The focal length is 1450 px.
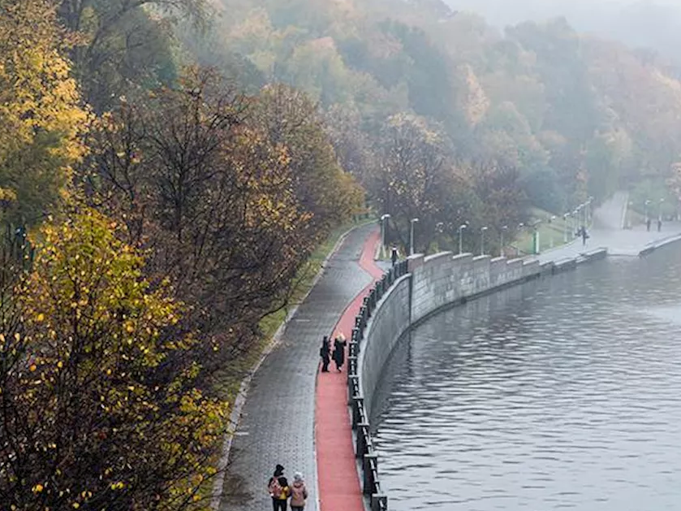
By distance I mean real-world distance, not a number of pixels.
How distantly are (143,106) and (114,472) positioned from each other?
39.5m

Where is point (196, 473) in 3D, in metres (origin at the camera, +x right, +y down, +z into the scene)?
(-2.76, 4.17, 27.85)

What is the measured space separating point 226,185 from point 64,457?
31.3 meters

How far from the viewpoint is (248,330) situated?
5130 centimetres

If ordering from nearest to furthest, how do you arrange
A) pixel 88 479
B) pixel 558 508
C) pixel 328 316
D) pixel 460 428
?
pixel 88 479 < pixel 558 508 < pixel 460 428 < pixel 328 316

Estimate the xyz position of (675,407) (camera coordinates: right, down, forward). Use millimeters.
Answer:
(15126, 6856, 64664)

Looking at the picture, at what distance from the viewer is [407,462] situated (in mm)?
52097

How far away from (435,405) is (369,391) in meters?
4.41

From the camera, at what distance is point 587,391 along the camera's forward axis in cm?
6814

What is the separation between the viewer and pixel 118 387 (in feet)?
86.5

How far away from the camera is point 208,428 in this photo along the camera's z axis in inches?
1071

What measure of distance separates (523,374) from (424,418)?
42.7ft

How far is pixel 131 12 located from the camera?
80.5m

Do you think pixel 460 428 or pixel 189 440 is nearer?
pixel 189 440

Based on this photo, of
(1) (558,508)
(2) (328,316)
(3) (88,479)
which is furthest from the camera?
(2) (328,316)

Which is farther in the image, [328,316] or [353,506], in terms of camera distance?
[328,316]

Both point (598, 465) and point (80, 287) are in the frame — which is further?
point (598, 465)

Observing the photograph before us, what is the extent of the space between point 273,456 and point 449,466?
1230 centimetres

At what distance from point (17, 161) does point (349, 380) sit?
1928cm

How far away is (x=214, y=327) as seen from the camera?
146 ft

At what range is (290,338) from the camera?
63.1 m

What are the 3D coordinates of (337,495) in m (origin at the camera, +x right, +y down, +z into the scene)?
(-0.08, 6.19, 37.32)

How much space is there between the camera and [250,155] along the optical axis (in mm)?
56419
